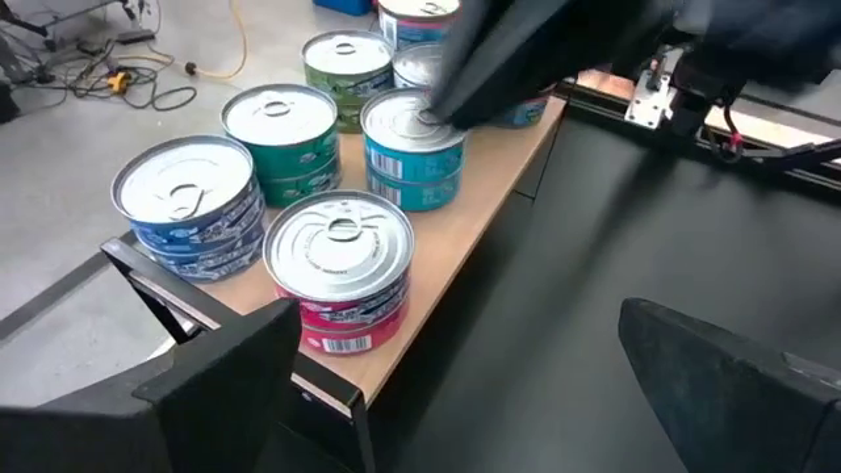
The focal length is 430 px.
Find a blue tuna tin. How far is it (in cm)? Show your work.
Pixel: (415, 196)
Edge pixels: (369, 187), (458, 191)
Span in pixels = sqrt((458 - 369)**2 + (191 - 187)**2) = 89 px
Real span ~ 7.4 cm
Distance from the camera = focal length * real span / span in pixels = 430 * 7.4 / 89 = 35.8 cm
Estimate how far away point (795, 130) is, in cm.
70.6
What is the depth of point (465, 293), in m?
0.495
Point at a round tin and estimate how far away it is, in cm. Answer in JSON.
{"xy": [418, 58], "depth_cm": 39.4}
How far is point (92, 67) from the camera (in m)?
2.243
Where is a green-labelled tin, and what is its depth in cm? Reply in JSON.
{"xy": [348, 54], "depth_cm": 39.0}
